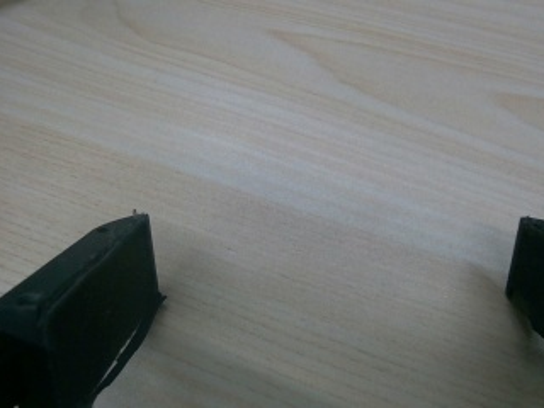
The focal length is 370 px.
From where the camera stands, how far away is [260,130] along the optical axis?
0.123 m

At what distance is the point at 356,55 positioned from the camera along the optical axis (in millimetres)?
137

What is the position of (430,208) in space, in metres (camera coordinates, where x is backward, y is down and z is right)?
(-0.106, 0.001, 0.047)

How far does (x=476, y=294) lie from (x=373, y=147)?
5.3 cm

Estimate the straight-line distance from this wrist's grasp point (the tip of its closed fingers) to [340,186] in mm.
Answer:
13

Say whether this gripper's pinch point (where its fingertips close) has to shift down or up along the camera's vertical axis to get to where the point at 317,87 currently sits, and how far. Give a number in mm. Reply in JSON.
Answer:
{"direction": "up", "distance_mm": 48}

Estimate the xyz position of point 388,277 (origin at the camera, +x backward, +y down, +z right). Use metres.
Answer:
(-0.098, 0.020, 0.032)

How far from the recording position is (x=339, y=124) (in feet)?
0.401

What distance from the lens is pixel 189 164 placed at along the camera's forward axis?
119 millimetres

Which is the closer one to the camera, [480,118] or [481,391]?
[481,391]

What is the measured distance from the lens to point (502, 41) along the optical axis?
13.7 cm

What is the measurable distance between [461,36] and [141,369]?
0.157 metres

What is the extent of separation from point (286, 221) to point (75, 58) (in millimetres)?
105

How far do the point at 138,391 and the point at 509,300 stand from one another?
96 millimetres

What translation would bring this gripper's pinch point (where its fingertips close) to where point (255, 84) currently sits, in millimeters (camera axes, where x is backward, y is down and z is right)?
(-21, -49, -23)

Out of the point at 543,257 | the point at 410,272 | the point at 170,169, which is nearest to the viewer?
the point at 543,257

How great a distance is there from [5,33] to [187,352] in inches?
5.74

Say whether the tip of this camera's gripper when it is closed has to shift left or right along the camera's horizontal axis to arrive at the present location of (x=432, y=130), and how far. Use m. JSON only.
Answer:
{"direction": "right", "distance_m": 0.037}

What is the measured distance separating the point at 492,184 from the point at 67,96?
146mm

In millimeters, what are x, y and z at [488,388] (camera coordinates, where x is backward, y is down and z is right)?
(-84, 44, 52)

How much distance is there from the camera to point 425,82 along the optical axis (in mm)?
129

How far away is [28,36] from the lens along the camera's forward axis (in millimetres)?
151

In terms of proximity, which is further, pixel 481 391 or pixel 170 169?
pixel 170 169

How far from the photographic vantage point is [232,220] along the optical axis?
10.9 cm

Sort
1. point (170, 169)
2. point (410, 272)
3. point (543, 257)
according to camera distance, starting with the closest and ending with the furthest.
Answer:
point (543, 257), point (410, 272), point (170, 169)

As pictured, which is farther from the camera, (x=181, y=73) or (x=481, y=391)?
(x=181, y=73)

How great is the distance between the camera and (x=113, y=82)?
137mm
